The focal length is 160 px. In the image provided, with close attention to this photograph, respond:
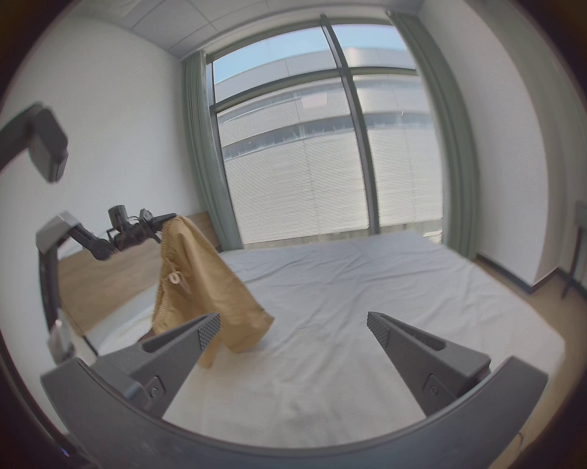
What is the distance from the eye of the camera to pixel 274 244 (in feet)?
5.372

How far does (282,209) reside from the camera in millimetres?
1552

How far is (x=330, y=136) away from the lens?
130.1 centimetres

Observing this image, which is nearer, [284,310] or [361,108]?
[284,310]

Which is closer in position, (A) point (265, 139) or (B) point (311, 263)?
(B) point (311, 263)

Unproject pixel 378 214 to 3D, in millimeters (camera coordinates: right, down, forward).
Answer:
(746, -184, 1291)

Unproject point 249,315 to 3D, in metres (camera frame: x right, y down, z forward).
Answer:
(-0.133, 0.241, 0.435)

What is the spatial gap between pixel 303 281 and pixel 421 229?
1.256 meters

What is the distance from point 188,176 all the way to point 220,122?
70.0 cm

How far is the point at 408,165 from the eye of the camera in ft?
3.723

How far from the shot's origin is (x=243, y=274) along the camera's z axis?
1.055 m

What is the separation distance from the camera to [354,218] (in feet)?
4.775

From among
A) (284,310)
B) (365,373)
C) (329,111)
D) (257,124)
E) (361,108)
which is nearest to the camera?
(365,373)

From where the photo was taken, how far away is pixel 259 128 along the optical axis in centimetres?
139.3

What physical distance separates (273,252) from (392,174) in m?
1.263

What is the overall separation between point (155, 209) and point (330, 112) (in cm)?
175.5

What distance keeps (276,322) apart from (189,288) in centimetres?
35.9

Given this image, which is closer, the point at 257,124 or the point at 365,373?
the point at 365,373

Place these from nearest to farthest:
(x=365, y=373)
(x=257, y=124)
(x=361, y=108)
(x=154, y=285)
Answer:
(x=365, y=373) < (x=154, y=285) < (x=361, y=108) < (x=257, y=124)

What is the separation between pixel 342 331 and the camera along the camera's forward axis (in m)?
0.473

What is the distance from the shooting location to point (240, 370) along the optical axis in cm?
38.6

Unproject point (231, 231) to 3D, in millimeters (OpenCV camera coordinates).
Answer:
(-635, -39, 1575)

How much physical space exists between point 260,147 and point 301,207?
0.727 meters
